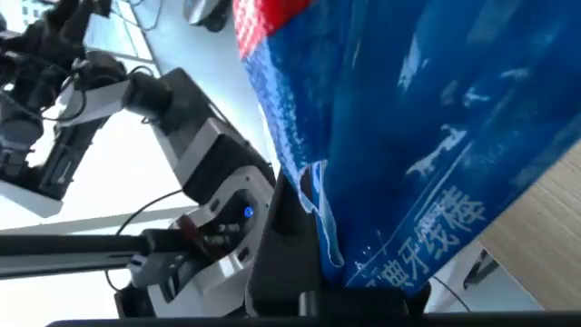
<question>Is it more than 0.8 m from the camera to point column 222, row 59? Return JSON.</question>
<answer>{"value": true}</answer>
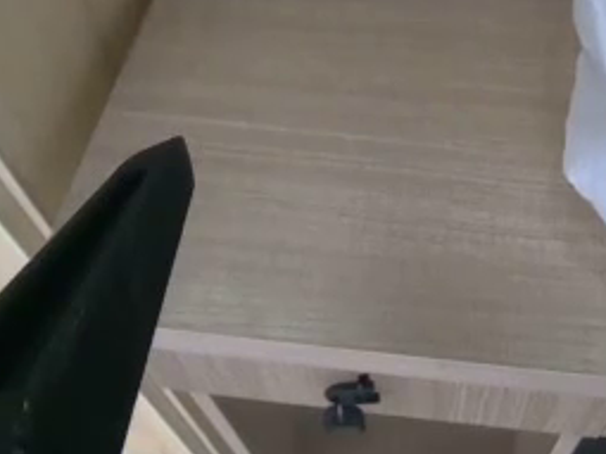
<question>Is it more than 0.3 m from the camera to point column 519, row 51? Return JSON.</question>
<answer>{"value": true}</answer>
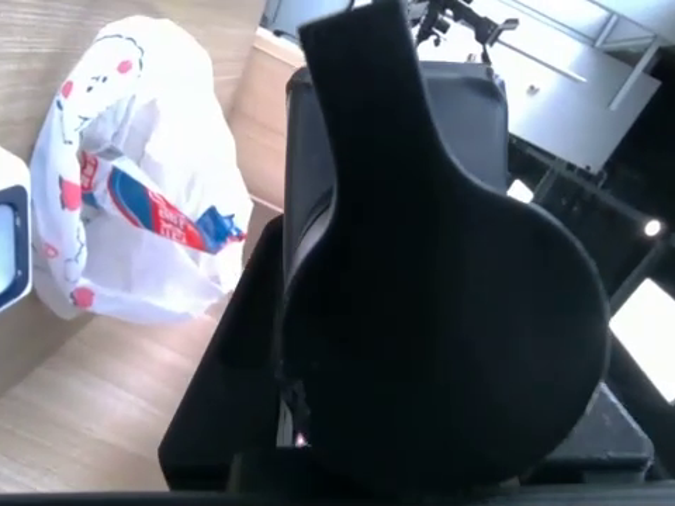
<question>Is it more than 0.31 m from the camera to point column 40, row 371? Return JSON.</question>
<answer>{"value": true}</answer>
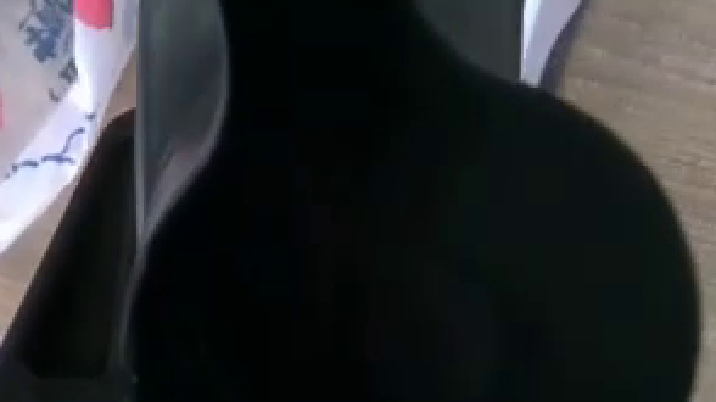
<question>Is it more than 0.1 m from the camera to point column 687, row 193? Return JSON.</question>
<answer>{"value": true}</answer>
